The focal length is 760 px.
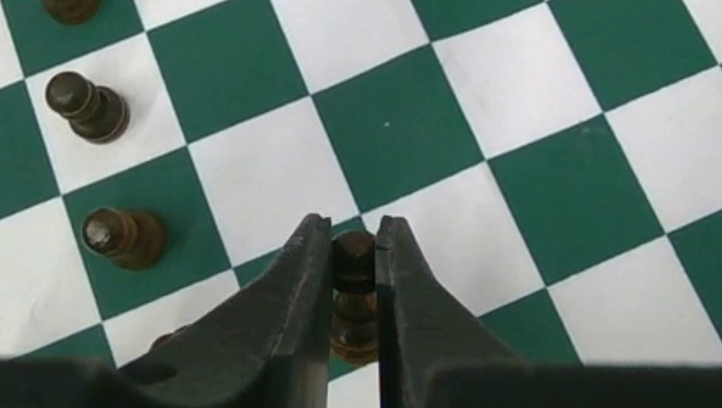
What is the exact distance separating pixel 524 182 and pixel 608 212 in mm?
24

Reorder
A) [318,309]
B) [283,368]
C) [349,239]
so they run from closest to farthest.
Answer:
[283,368]
[318,309]
[349,239]

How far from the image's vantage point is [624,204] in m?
0.204

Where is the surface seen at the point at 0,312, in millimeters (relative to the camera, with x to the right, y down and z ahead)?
(-96, 29, 208)

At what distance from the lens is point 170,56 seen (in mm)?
218

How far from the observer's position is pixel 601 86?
21.0 cm

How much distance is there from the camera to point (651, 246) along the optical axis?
20.2 centimetres

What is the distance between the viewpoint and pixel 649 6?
0.213 metres

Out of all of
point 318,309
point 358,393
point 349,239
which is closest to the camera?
point 318,309

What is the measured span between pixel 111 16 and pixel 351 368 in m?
0.123

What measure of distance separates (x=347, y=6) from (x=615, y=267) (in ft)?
0.344

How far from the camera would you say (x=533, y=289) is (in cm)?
20.1

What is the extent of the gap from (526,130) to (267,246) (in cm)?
7.8

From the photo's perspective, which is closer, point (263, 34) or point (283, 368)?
point (283, 368)

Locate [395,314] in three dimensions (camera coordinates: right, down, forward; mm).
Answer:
(4, 14, 97)

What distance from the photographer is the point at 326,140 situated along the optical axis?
0.694 ft

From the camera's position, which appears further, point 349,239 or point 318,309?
point 349,239

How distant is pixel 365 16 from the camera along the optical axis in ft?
0.711

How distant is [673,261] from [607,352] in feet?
0.100

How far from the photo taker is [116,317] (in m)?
0.206

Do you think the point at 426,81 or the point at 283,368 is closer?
the point at 283,368

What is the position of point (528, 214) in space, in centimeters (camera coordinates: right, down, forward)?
(4.6, 0.3, 20.5)

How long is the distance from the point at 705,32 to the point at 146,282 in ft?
0.565
